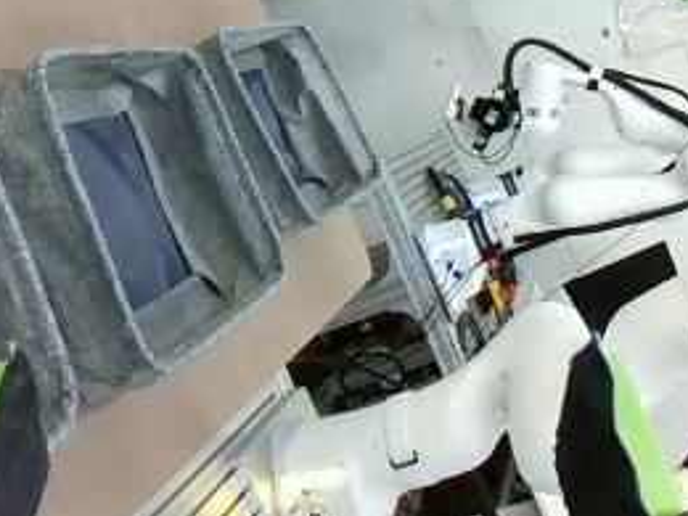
What's the distance from my viewpoint to the point at x=25, y=3? Answer: 0.726 m
How far back from the lens is the point at x=427, y=406? Answer: 1.112 m
At what distance from the camera does the point at x=369, y=33 appear? Answer: 3.930 m
the point at x=160, y=305 vs the point at x=493, y=350, which is further away Answer: The point at x=493, y=350
What distance is the point at x=430, y=281 from the camera at? Answer: 2.179 m
From the camera, how far is the point at x=535, y=231? Answer: 2.247 m
